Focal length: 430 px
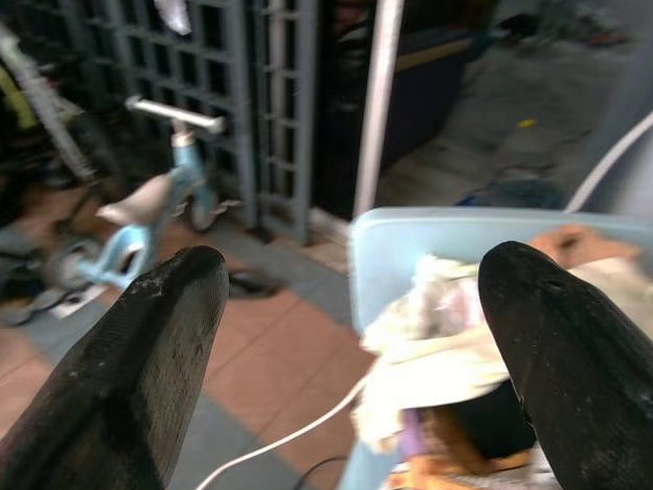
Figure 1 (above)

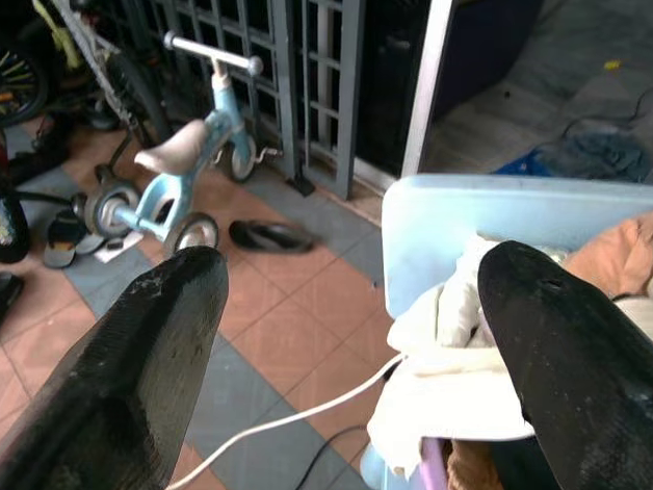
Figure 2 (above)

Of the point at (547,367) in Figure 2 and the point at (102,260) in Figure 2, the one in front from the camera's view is the point at (547,367) in Figure 2.
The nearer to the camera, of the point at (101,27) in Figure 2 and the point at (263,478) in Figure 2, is the point at (263,478) in Figure 2.
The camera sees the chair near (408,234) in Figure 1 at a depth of 485 millimeters.
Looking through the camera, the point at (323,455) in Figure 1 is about 881 millimeters away.
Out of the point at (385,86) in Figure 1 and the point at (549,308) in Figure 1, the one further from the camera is the point at (385,86) in Figure 1.
